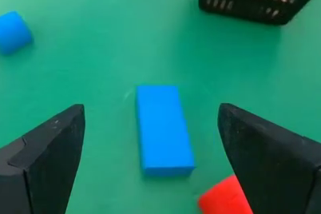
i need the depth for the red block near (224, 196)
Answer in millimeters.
134 millimeters, roughly.
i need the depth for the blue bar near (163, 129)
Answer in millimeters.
162 millimeters, roughly.
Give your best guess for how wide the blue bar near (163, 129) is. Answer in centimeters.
Close to 3.1 centimeters.
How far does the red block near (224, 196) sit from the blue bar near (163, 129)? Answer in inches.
Approximately 1.9 inches.
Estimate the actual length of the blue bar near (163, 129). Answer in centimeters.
Looks like 6.1 centimeters.
